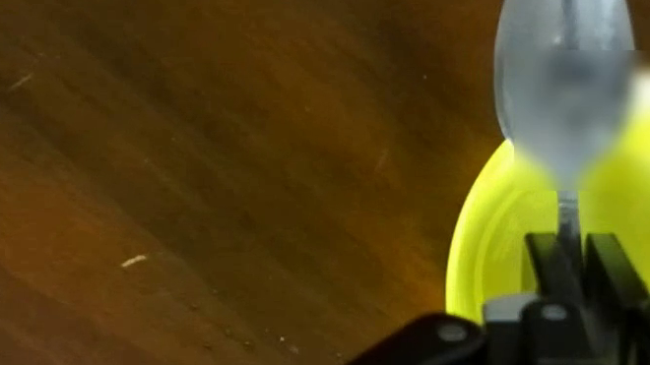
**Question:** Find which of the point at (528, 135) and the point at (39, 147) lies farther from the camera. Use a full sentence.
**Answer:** Of the point at (528, 135) and the point at (39, 147), the one with the larger depth is the point at (39, 147).

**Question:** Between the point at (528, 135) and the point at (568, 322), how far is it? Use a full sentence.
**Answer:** Taking depth into account, the point at (568, 322) and the point at (528, 135) are 5.5 cm apart.

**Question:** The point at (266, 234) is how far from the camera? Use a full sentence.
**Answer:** From the lens, the point at (266, 234) is about 22.8 cm away.

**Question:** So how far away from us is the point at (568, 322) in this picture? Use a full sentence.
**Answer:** Looking through the camera, the point at (568, 322) is about 12.0 cm away.

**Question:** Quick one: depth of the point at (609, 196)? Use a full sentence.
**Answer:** Seen from the camera, the point at (609, 196) lies at a depth of 23.2 cm.

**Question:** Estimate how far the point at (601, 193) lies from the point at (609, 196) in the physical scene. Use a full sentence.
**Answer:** Taking depth into account, the point at (609, 196) and the point at (601, 193) are 0.3 cm apart.

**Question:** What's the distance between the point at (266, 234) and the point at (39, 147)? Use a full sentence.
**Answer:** The point at (266, 234) and the point at (39, 147) sit about 6.9 cm from each other.

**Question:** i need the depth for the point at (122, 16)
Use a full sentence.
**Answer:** Judging by eye, the point at (122, 16) is 23.1 cm from the camera.

